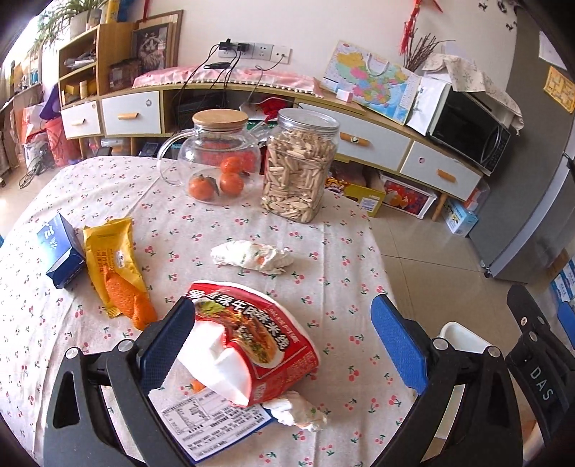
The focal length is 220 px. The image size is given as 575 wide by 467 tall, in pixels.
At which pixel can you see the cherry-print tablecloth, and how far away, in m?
(345,259), 0.296 m

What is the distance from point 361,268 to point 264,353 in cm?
20.2

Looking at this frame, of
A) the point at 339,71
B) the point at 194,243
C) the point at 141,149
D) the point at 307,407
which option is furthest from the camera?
the point at 141,149

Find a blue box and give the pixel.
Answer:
(61,252)

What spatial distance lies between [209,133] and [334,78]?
2.652ft

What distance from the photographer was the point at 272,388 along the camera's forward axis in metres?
0.134

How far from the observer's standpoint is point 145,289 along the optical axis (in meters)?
0.209

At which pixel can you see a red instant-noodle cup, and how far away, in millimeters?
[259,341], 144 millimeters

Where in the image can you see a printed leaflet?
(208, 428)

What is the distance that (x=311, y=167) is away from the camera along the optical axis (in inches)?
10.84

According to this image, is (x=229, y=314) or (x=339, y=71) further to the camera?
(x=339, y=71)

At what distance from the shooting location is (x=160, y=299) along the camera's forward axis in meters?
0.210

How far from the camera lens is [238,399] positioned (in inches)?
4.95

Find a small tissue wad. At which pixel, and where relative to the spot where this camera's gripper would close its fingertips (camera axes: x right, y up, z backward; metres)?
(298, 413), offset (0.012, -0.101, 0.000)

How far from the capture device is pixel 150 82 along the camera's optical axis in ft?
2.090

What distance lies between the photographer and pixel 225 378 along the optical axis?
12.0 cm

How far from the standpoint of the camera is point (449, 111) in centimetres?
55.1

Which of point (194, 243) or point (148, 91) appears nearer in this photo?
point (194, 243)

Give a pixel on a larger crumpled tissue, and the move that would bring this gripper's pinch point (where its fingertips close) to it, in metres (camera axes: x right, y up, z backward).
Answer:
(252,255), offset (-0.034, 0.015, -0.110)

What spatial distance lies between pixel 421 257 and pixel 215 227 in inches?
33.41

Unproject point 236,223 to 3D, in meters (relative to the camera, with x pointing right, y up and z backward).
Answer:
(-0.066, 0.019, -0.306)

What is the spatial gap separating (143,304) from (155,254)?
8.4 centimetres

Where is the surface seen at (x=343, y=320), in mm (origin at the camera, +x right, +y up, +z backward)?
(67, -93, -232)
